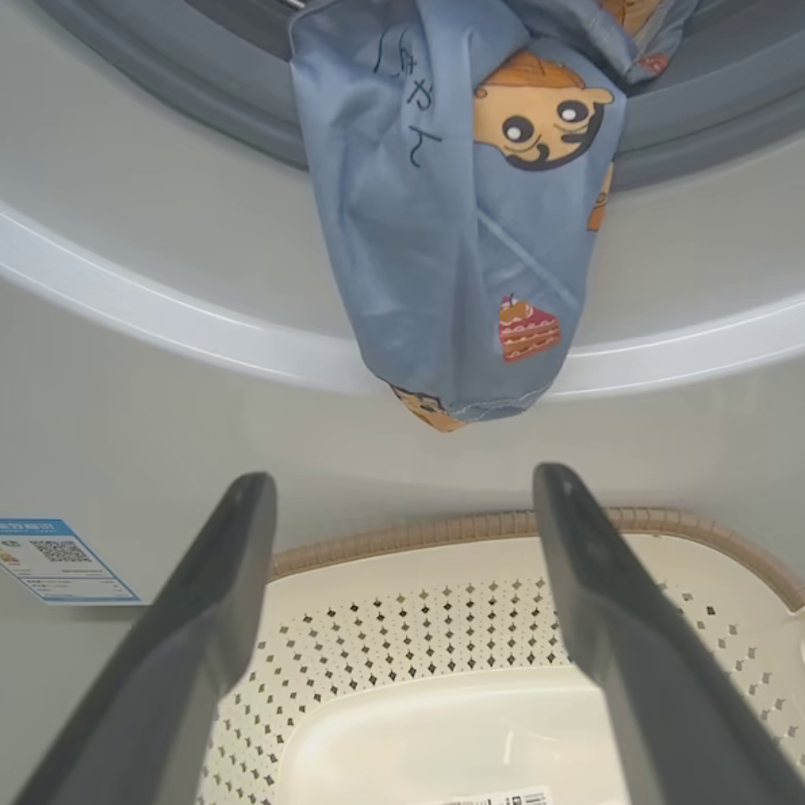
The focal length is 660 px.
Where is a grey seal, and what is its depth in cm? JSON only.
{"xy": [164, 66], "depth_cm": 19.3}
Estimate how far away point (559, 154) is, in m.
0.191
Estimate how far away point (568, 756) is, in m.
0.367
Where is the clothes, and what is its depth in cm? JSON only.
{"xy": [457, 206], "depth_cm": 18.8}
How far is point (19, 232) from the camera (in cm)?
22.3
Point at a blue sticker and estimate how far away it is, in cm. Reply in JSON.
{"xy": [38, 556], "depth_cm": 38.8}
